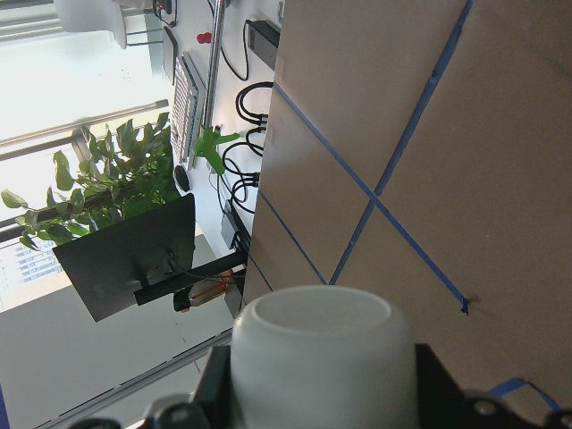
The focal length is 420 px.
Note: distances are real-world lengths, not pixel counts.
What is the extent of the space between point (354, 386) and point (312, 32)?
1.518ft

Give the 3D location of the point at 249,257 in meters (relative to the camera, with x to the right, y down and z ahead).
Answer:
(-0.091, 0.103, 0.988)

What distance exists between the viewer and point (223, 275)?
1.27m

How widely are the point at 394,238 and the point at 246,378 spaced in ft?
1.32

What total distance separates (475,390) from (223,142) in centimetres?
70.5

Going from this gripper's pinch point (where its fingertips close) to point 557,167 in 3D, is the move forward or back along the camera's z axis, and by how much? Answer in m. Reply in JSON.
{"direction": "forward", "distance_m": 0.144}

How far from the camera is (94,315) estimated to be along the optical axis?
115.6 cm

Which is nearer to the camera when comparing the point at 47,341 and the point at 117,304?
the point at 117,304

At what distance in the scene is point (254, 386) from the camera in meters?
0.12

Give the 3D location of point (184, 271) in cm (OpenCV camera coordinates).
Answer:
(-30.2, 16.6, 121.6)

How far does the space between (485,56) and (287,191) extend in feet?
1.35

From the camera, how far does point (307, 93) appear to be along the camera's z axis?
21.35 inches

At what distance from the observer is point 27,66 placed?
3095mm

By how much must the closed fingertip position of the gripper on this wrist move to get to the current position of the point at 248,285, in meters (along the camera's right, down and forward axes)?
(-0.112, 0.126, 0.914)

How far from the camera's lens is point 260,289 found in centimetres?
100.4

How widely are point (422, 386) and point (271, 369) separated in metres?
0.05

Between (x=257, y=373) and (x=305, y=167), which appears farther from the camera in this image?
(x=305, y=167)

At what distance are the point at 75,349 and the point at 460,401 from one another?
2.61m

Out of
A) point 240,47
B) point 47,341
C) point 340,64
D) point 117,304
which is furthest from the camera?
point 47,341

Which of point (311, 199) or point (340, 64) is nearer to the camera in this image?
point (340, 64)

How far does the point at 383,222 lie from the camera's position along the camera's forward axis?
0.50m

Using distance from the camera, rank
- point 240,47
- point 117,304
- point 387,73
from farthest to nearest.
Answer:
point 117,304 → point 240,47 → point 387,73

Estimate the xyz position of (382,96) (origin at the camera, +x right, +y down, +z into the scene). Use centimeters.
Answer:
(9.8, -12.2, 43.0)

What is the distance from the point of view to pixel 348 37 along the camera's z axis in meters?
0.44

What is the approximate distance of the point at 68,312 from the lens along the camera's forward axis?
2405 mm

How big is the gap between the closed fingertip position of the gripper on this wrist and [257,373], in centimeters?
5.1

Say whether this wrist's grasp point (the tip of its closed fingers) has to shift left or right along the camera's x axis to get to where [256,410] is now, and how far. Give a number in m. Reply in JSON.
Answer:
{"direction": "left", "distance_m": 0.020}
